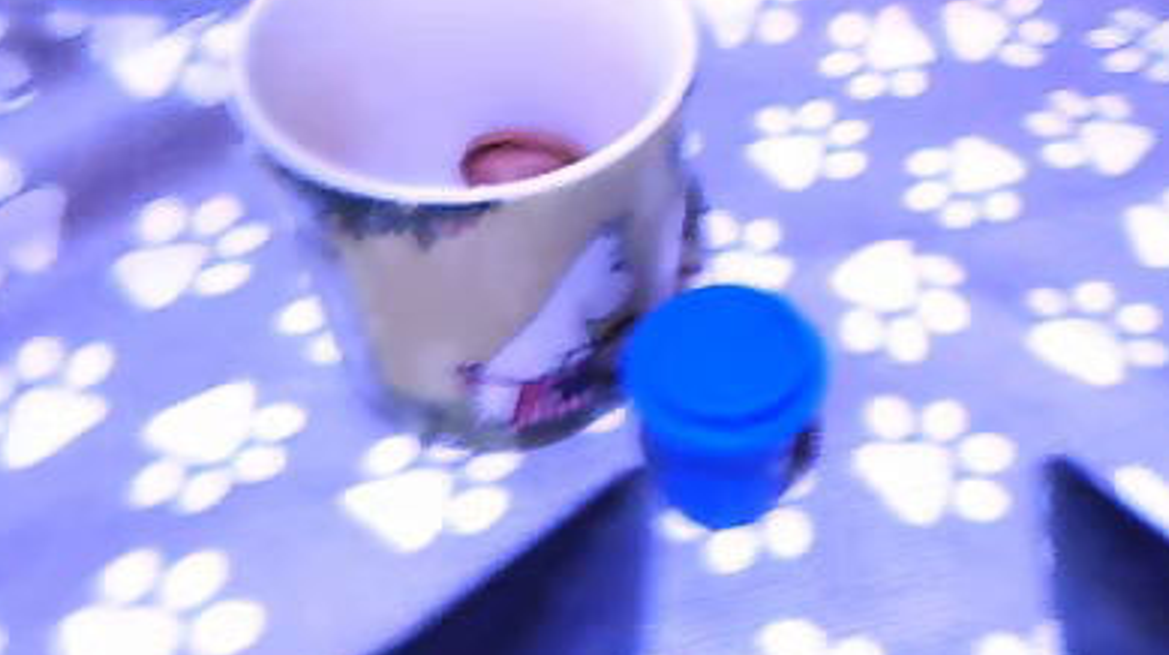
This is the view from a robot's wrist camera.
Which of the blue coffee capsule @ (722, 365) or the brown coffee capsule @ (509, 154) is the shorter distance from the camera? The blue coffee capsule is the nearer one.
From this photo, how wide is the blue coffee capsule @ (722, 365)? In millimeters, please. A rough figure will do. roughly 34 mm
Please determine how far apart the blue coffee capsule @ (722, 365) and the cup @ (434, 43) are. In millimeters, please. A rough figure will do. Around 98 mm, point to point.
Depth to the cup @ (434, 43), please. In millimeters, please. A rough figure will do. Roughly 286 mm.
